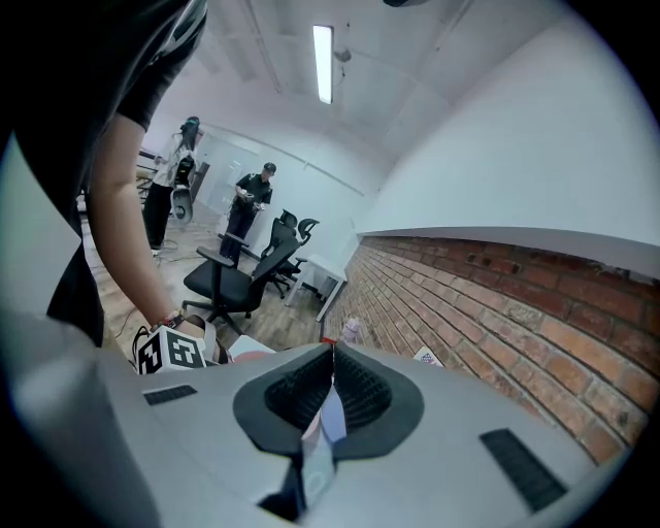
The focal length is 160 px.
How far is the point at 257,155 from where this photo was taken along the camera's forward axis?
263.6 cm

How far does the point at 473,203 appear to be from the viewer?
1.466 feet

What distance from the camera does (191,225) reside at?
8.544 ft

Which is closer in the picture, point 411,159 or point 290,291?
point 411,159

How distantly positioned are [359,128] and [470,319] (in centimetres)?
351.1

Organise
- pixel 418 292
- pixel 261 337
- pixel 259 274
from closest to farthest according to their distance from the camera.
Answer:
1. pixel 418 292
2. pixel 259 274
3. pixel 261 337

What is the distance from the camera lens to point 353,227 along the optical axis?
2875mm

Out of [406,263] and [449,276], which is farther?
[406,263]

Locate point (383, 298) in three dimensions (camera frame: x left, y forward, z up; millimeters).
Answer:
(-358, 1078, -238)

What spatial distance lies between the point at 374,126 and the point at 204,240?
3.762 metres

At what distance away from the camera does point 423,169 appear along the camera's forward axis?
1.132m

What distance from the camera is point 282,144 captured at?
8.517 feet

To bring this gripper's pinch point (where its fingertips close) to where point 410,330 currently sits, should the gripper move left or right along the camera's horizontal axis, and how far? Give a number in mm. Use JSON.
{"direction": "right", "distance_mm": 374}

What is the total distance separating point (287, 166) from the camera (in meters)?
2.699

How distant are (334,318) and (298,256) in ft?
5.023

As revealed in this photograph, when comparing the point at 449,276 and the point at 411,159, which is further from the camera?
the point at 411,159

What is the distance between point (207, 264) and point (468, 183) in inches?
73.64

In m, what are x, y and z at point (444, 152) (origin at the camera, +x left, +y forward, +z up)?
(-0.821, 0.851, 0.832)

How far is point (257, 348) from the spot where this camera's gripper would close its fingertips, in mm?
483

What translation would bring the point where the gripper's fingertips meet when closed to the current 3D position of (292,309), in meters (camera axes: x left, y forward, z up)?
(0.590, 2.098, -0.600)

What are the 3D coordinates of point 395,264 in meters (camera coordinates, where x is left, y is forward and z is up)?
(-0.485, 1.168, 0.006)

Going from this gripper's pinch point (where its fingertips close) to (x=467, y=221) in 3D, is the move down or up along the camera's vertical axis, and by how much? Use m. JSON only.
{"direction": "up", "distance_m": 0.214}

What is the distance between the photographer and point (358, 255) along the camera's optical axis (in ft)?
7.990

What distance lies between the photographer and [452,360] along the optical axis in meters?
0.393

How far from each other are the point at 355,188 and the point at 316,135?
1.361m

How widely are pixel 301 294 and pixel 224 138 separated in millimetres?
3877

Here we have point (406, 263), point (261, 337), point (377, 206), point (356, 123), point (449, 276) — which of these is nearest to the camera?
point (449, 276)
